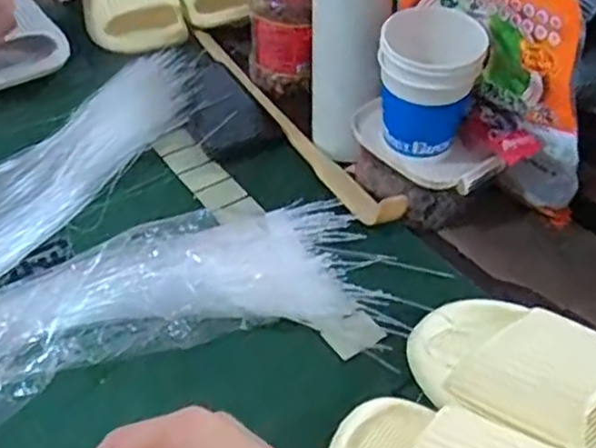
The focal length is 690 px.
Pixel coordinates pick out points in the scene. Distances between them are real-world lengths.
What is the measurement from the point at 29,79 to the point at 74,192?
194 millimetres

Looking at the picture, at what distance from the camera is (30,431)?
42.7cm

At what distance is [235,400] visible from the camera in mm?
477

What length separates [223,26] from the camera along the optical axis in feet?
2.68

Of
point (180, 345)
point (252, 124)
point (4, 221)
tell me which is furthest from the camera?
point (252, 124)

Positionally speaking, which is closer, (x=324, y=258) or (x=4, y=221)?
(x=324, y=258)

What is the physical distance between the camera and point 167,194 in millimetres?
601

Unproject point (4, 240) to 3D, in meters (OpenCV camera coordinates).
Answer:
(-0.239, 0.013, 0.559)

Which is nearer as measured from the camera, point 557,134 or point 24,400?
point 24,400

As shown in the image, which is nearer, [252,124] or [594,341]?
[594,341]

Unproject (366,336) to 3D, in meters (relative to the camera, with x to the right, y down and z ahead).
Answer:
(0.047, 0.078, 0.478)

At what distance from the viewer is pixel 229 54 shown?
78.8 centimetres

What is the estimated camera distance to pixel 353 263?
1.630ft

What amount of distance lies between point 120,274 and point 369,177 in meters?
0.23

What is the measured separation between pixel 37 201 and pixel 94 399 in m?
0.21

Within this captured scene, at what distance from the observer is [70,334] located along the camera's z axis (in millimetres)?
450

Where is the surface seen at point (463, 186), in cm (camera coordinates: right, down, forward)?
(12.6, -2.8, 52.8)

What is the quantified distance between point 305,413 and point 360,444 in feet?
0.26

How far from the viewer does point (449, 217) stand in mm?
563

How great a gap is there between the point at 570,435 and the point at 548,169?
245 millimetres

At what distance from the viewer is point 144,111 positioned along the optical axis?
67.3 centimetres

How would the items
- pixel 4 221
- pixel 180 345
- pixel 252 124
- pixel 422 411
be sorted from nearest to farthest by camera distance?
pixel 422 411 → pixel 180 345 → pixel 4 221 → pixel 252 124

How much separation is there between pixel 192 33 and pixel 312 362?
482mm
